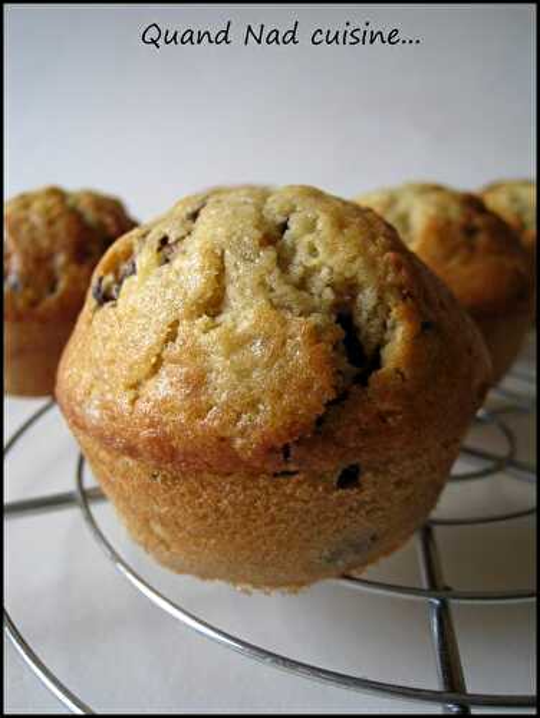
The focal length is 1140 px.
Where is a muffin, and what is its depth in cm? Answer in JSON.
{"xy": [272, 385], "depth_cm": 18.4}
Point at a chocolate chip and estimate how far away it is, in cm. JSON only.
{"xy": [351, 341], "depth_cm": 19.1}
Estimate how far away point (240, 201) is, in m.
0.20
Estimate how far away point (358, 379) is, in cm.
18.9
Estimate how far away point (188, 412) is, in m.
0.19
